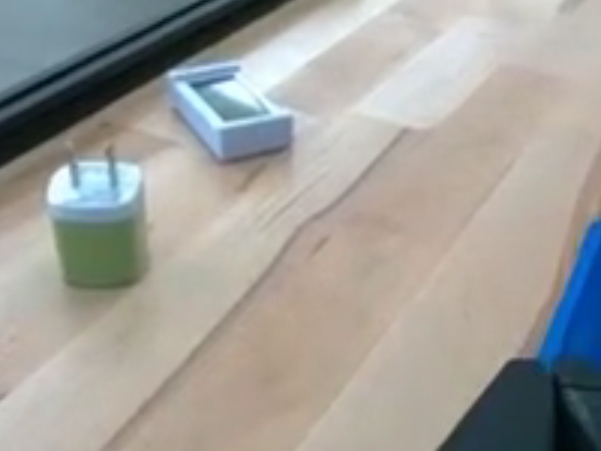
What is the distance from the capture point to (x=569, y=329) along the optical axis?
0.250 meters

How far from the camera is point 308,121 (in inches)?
18.15

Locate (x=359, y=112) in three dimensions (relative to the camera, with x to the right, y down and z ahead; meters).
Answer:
(0.030, -0.054, 0.472)

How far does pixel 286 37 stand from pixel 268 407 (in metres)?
0.286

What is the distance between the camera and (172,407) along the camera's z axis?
12.01 inches

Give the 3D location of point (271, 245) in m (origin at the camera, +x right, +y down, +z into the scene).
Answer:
(-0.009, 0.008, 0.377)

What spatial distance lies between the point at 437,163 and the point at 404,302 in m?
0.101

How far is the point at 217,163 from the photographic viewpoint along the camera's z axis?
427 mm

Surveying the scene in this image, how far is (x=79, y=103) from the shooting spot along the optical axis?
456 millimetres

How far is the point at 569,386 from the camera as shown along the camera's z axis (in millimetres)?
92

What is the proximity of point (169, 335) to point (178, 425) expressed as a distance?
0.042 metres

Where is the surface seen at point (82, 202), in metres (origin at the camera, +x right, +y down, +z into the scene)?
(-0.070, -0.007, 0.339)

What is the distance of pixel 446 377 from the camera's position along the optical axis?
0.314m

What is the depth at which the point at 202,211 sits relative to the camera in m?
0.395

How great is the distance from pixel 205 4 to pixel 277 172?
158mm

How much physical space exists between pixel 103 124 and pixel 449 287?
183 millimetres

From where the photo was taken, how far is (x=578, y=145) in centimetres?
44.6
